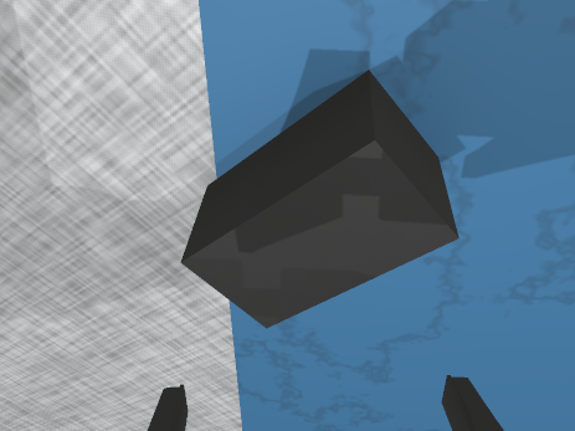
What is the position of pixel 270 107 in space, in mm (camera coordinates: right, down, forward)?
(-6, -39, 180)

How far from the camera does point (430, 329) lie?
0.254 m

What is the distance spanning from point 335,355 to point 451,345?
61 mm

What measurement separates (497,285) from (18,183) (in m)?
0.219

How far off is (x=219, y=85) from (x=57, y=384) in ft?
0.833

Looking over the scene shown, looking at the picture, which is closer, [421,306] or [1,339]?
[421,306]

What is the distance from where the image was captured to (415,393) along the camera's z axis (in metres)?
0.293

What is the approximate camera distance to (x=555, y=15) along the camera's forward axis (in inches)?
5.98

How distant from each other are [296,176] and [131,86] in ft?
0.244

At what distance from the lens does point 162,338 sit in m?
0.282

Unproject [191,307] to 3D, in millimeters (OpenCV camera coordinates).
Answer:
(-50, 48, 261)

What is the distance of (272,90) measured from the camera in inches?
6.91

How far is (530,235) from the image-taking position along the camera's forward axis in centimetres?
20.8

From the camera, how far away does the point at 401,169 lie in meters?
0.141

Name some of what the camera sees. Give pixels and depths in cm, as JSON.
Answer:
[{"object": "block", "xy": [322, 208], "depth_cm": 15.1}]

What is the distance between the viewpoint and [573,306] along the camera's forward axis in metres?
0.234
